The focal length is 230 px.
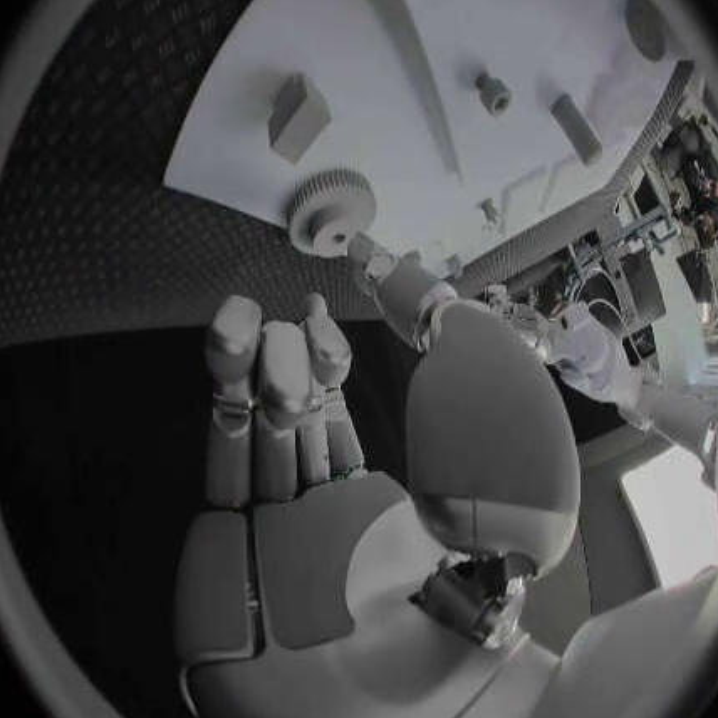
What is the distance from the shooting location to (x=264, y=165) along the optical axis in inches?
3.70

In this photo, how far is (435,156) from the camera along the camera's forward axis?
4.80 inches

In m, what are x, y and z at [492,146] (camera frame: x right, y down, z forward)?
(0.092, -0.118, 0.112)

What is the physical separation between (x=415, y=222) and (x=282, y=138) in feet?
0.516

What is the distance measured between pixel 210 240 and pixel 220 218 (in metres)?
0.018

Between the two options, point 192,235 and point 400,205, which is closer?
point 192,235

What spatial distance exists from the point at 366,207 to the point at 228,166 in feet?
0.279

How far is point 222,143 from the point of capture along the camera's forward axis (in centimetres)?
7.4

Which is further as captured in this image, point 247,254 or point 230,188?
point 247,254

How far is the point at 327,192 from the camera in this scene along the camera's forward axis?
0.369 ft

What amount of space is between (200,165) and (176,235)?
2.02 inches

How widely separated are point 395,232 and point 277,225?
10.8 centimetres

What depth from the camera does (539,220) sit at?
0.868ft

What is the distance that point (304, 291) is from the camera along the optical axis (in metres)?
0.246

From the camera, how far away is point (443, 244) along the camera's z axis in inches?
9.90

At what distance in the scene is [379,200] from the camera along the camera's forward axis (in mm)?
151

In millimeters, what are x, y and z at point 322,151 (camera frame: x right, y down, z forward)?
(-20, -88, 100)

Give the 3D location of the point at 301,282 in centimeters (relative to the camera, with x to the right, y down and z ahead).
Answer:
(-6.1, -6.4, 22.9)

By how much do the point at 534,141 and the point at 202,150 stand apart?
22.4 cm

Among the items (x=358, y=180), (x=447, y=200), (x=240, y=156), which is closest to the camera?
(x=240, y=156)

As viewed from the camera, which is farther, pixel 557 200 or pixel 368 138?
pixel 557 200

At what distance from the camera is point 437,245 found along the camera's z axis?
0.252 metres

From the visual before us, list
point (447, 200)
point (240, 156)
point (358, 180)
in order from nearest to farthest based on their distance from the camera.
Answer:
point (240, 156), point (358, 180), point (447, 200)
